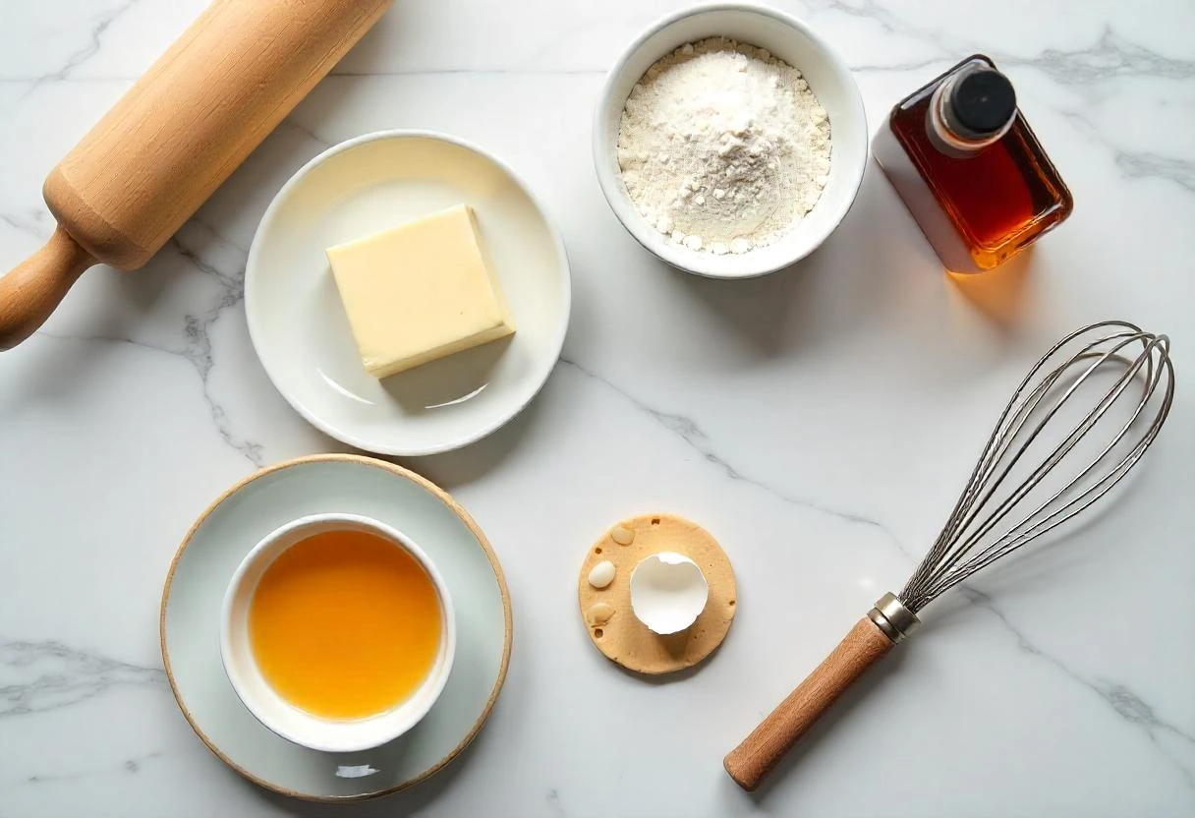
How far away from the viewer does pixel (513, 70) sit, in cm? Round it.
~57 centimeters

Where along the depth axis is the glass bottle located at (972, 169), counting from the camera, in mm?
~527 millimeters

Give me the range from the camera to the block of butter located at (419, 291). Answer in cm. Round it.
~54 centimeters

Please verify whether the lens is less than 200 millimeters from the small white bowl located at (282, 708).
nope

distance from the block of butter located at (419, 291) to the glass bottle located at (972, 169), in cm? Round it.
~24 centimeters

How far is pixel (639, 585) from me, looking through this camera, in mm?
~561 millimeters

